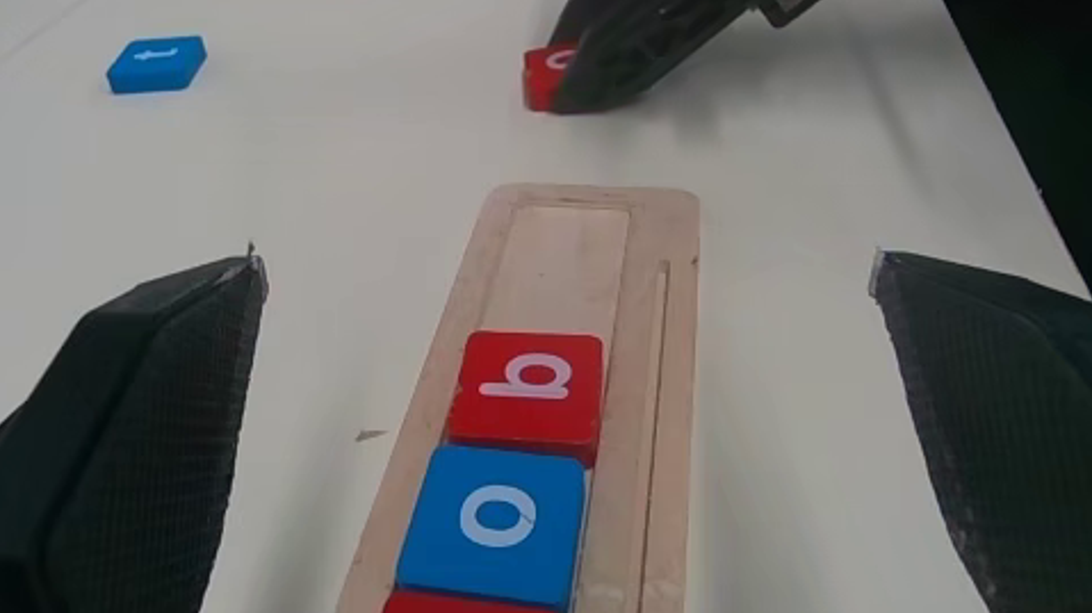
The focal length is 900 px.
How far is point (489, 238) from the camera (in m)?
0.232
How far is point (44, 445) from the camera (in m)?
0.065
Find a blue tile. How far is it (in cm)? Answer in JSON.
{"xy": [158, 60], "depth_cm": 32.7}
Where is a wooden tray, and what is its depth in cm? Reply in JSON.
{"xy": [559, 265], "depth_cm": 21.8}
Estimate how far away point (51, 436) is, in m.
0.066
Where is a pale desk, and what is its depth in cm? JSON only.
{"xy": [224, 224], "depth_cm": 25.4}
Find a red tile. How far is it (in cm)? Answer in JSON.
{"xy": [548, 76], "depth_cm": 28.6}
